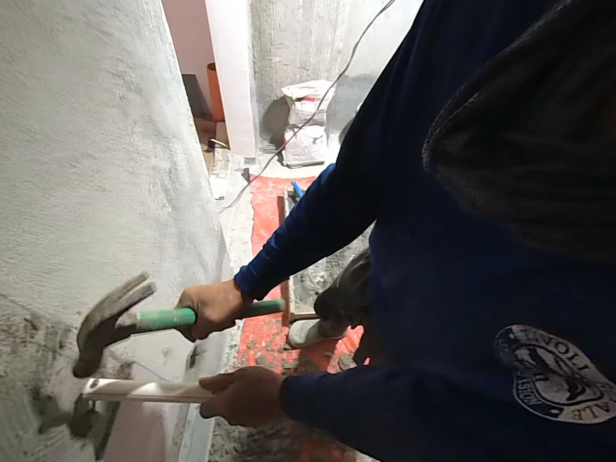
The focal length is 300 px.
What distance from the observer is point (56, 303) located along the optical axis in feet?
1.151

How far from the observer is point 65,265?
359 mm

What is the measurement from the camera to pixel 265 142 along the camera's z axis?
214.0 centimetres

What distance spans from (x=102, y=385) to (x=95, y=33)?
0.461 m

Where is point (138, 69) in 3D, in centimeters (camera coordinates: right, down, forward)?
(-27.8, -26.5, 49.1)

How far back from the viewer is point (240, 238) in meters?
1.647

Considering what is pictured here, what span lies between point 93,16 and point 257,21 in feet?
4.677

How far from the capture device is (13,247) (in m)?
0.292

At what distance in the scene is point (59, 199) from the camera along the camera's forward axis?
1.133 feet

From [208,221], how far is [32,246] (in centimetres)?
61.8

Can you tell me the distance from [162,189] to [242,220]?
1110 millimetres

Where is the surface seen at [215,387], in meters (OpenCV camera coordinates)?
(-0.132, 0.223, 0.426)

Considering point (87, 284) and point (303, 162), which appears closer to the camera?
point (87, 284)

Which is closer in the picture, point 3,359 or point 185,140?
point 3,359

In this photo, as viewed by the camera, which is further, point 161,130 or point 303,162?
point 303,162

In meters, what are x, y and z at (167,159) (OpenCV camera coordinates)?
(-0.294, -0.148, 0.624)

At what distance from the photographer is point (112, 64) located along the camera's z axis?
423mm

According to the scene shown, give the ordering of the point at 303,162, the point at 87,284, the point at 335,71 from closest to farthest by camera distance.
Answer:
the point at 87,284
the point at 335,71
the point at 303,162

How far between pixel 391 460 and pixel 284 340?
1.064m

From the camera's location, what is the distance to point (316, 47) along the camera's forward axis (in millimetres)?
1658

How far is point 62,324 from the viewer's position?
360 millimetres

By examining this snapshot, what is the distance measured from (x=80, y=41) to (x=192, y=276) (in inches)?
22.50

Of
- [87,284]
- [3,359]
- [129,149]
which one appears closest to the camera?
[3,359]
